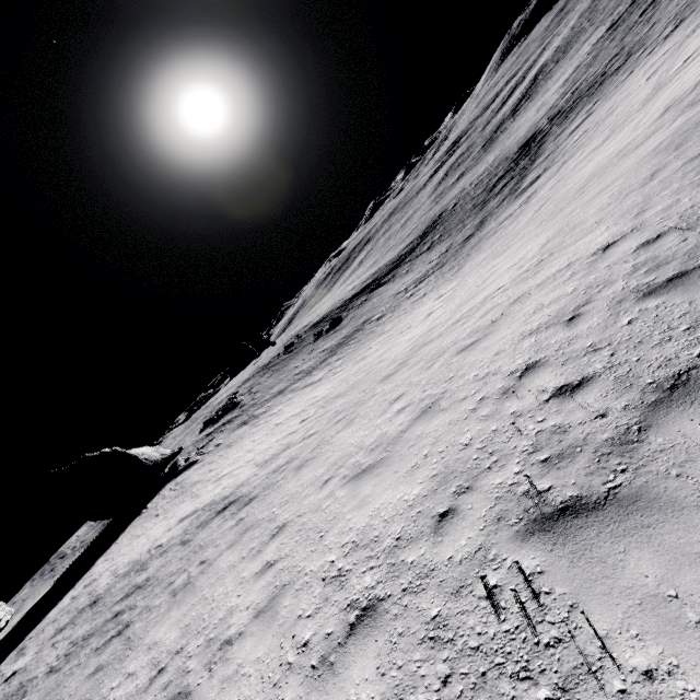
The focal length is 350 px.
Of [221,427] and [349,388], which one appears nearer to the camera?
[349,388]

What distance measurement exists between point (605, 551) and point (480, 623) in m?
1.17

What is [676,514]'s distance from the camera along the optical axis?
8.74 feet

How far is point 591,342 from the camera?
5.18m

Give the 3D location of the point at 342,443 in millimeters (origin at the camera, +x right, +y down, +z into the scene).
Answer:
(-191, 2511, 9398)

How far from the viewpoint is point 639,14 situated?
33.5m

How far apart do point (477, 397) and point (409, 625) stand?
144 inches

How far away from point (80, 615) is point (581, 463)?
18.5 m

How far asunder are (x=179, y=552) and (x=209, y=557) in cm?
335

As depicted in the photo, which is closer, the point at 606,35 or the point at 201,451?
the point at 201,451

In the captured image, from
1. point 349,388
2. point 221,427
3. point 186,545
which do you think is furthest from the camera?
point 221,427

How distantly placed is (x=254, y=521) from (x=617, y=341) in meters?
8.86

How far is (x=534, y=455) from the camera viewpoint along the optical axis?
13.4 feet

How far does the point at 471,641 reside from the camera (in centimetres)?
286

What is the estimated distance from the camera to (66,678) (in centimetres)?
906

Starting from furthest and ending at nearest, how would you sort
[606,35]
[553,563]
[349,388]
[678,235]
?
1. [606,35]
2. [349,388]
3. [678,235]
4. [553,563]

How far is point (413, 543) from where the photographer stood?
418 cm

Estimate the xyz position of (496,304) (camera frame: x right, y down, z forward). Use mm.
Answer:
(4253, -1322, 10195)

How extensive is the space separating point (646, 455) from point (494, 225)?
27.3m

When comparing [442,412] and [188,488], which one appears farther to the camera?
[188,488]

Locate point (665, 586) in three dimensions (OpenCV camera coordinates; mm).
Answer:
(2125, 1595, 2357)

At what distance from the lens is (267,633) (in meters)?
4.70

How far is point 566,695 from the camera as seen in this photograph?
7.33 ft
